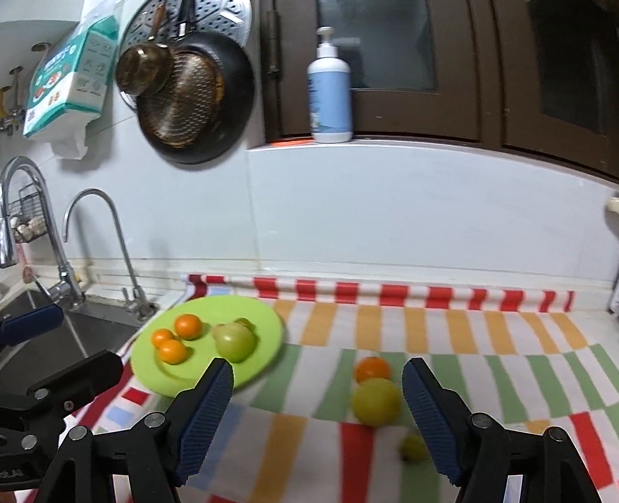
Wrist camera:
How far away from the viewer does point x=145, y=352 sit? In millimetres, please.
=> It's 337 mm away.
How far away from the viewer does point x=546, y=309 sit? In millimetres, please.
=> It's 373 mm away.
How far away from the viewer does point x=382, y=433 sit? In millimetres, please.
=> It's 233 mm away.
